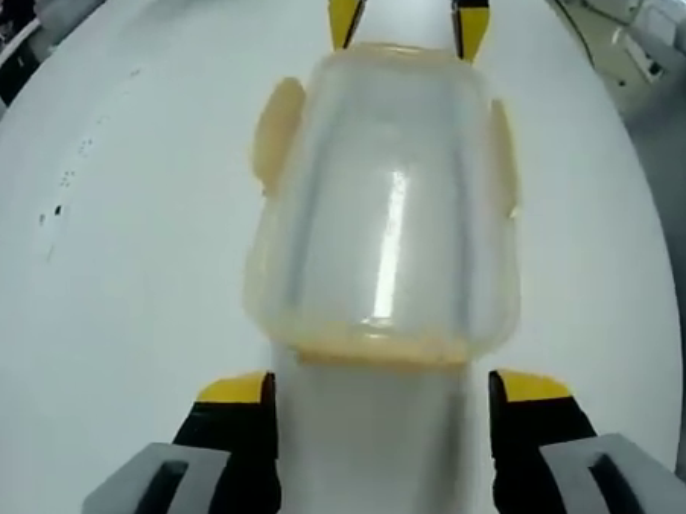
the surface at [184, 78] camera distance	287 millimeters
the surface at [304, 339] camera distance	181 millimeters
the surface at [618, 324] camera distance	165 millimeters
the surface at [481, 195] camera distance	208 millimeters
